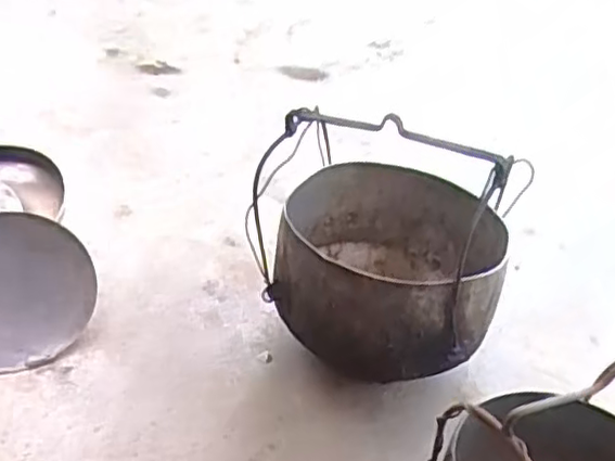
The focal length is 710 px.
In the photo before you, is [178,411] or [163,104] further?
[163,104]

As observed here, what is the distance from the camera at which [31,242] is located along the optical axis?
0.978 meters

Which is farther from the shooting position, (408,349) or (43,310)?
(43,310)

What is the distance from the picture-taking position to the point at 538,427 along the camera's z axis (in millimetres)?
795

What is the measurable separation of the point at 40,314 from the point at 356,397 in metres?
0.436

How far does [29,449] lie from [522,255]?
889 mm

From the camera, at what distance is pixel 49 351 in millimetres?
894

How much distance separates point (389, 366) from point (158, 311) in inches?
13.83

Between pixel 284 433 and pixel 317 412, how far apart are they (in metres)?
0.055

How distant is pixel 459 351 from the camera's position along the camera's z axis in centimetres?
84.5

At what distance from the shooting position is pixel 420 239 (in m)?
1.099

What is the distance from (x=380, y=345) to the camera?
2.723 ft

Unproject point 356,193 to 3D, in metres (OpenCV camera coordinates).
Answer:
(0.073, -0.055, 1.060)

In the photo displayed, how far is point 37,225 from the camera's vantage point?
985mm

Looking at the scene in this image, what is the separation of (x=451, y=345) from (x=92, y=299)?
476 mm

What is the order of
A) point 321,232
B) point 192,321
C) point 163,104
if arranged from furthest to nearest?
1. point 163,104
2. point 321,232
3. point 192,321

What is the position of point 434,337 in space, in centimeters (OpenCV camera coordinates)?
(14.7, 12.5, 82.5)

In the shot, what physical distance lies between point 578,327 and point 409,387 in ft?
1.067

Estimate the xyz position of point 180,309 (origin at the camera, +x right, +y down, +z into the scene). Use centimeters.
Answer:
(-18.4, 11.5, 102.9)

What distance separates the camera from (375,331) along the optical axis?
0.810m

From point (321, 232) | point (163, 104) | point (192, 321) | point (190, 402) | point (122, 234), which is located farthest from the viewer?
point (163, 104)

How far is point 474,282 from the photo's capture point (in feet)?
2.669
